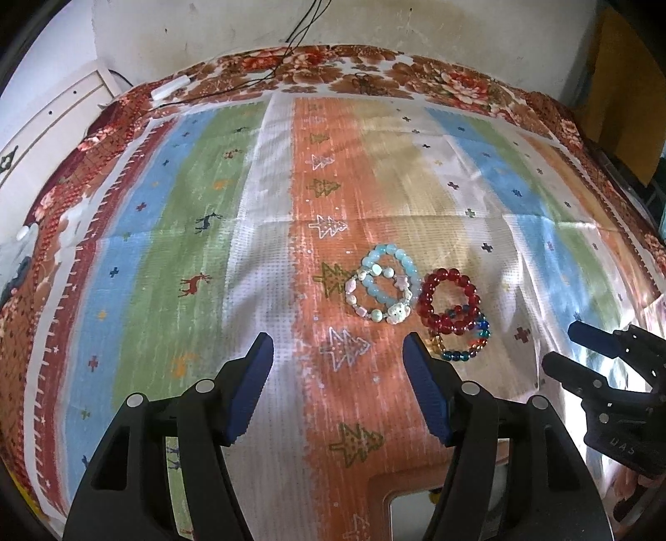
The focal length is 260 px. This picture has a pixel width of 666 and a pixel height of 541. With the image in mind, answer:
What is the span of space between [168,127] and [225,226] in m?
0.423

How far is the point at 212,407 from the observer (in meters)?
0.066

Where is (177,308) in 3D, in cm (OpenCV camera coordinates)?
(-15.3, 3.3, 21.0)

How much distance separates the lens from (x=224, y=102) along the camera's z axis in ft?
1.580

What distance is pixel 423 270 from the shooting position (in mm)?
255

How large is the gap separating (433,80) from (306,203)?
71.2 centimetres

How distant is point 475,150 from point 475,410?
1.671ft

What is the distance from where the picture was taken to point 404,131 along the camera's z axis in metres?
0.417

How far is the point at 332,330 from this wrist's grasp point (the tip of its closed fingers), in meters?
0.085

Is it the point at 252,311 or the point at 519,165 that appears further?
the point at 519,165

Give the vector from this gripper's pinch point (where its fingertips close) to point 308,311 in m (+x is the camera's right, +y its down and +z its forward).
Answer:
(-0.025, -0.003, 0.092)

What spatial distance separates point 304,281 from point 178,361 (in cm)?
13.9

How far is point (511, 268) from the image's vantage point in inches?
10.16

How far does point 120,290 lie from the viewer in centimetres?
21.3

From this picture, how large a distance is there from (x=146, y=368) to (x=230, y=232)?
0.554ft

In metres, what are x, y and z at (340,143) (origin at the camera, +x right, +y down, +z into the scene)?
(0.005, -0.212, 0.377)

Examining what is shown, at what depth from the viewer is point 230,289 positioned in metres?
0.225

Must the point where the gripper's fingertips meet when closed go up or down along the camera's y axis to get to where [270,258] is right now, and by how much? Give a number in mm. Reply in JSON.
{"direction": "up", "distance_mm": 51}

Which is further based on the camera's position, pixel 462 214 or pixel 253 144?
pixel 253 144

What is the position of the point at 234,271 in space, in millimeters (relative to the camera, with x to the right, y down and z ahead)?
(-100, -3, 237)

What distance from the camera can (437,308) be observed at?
232mm

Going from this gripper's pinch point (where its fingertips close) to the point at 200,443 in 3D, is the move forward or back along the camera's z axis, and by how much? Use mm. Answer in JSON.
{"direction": "back", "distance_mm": 81}

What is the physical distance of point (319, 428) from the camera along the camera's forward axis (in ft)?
0.554

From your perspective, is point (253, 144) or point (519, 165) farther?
point (519, 165)

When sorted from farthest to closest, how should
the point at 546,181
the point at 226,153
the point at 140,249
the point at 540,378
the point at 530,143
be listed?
1. the point at 530,143
2. the point at 546,181
3. the point at 226,153
4. the point at 140,249
5. the point at 540,378

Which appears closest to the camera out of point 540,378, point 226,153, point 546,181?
point 540,378

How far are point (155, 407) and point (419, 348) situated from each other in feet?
0.347
